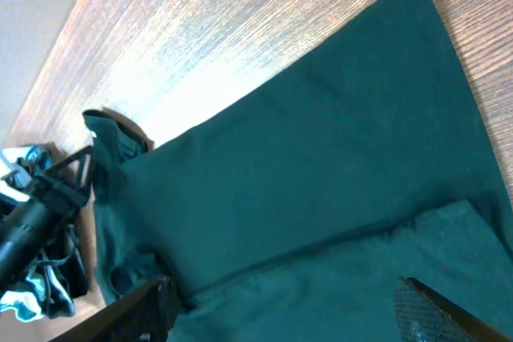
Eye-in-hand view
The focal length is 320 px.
Gripper pointing at the cloth @ (348,149) with under 30 mm of offset from its axis?
Answer: no
how far in front of the tool tip is the cloth @ (348,149), along the approach
[millimeters]
Answer: approximately 182 mm
